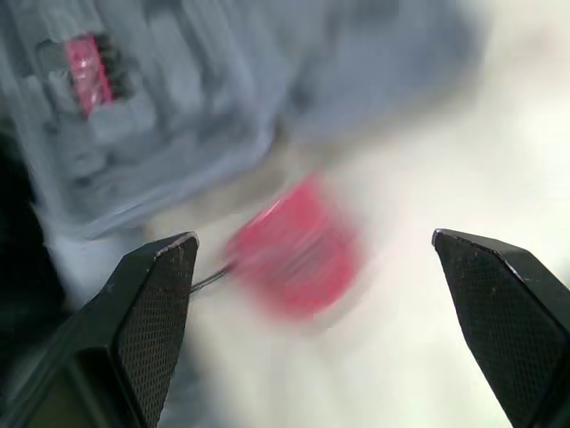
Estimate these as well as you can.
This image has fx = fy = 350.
(1) Which has the lower depth value, the tape measure located at (294, 258) or the spot at pixel (507, 282)? Tell me briefly.
Solution: I'd say the spot at pixel (507, 282).
(2) Which has the lower depth value, the spot at pixel (184, 253) or the spot at pixel (139, 96)? Tell me briefly.
Solution: I'd say the spot at pixel (184, 253).
(3) Is the spot at pixel (237, 155) out past 110 millimetres from the camera? Yes or no?
Solution: yes
(4) For this image, determine the depth of the spot at pixel (331, 387). Measure in millimetres. Tell me briefly.
Solution: Maybe 169 millimetres.
(5) Give me the depth of the spot at pixel (177, 77). Measure in millimetres. Tell me briefly.
Solution: The camera is 194 millimetres from the spot at pixel (177, 77).
(6) How far is the spot at pixel (331, 387) located from the tape measure located at (294, 258)? Measure in millimetres. Tell me briefly.
Solution: My estimate is 66 millimetres.
